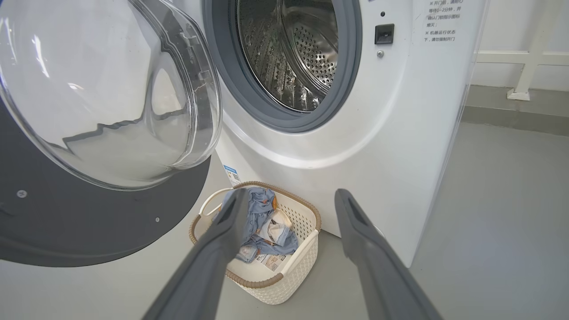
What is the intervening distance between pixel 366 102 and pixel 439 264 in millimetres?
398

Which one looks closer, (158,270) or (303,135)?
(303,135)

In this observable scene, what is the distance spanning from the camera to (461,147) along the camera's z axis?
2.367ft

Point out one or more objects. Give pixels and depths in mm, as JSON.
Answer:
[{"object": "basket", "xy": [266, 284], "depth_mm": 356}]

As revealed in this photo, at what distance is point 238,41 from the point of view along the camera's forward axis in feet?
1.548

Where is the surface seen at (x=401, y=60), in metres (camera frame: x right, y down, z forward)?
(0.140, -0.117, 0.257)

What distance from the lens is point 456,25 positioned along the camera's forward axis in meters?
0.201

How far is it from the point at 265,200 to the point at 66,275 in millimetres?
664

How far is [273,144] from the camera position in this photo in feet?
1.671

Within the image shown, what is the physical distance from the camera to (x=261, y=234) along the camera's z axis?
1.800ft

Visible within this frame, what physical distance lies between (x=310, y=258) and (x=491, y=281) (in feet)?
1.174

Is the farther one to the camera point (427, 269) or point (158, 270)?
point (158, 270)

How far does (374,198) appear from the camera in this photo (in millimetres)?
389

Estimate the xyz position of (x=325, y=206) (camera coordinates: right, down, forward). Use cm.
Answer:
(9.4, 10.9, 49.5)

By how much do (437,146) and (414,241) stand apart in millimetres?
207

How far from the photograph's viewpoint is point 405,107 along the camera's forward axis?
0.272m

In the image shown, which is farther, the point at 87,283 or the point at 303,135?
the point at 87,283

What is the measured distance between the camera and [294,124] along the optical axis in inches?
17.01
